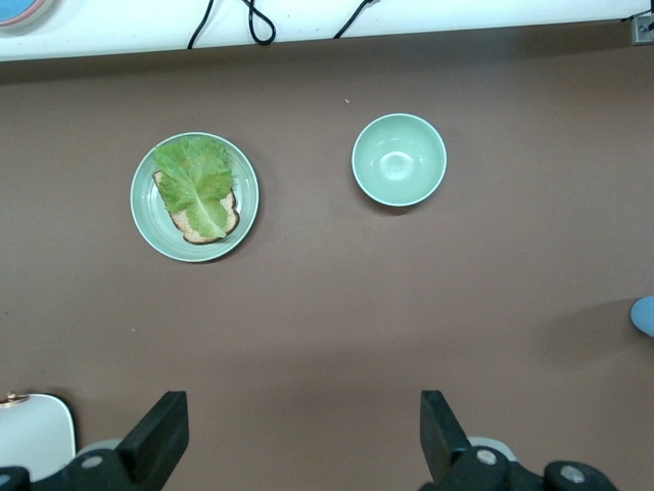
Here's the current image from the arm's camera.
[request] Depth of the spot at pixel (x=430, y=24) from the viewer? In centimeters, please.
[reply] 62.5 centimeters
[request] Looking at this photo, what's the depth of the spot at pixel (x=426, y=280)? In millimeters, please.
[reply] 611 millimeters
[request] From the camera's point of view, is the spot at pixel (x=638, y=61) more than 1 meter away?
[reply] no
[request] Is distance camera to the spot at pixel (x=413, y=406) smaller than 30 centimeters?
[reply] no
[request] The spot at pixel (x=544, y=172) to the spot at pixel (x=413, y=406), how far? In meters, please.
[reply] 0.414 meters
